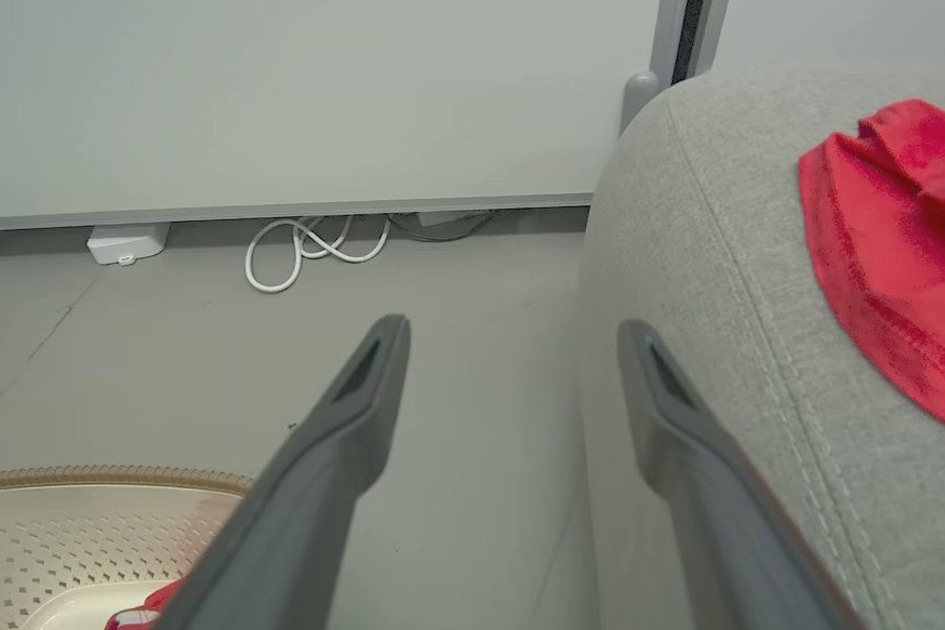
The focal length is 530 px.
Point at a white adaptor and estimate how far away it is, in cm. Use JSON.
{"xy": [125, 242], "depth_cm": 72.8}
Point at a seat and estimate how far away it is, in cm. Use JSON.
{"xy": [695, 245], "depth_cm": 23.7}
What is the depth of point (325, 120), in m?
0.621
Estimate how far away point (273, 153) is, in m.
0.648
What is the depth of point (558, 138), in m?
0.656
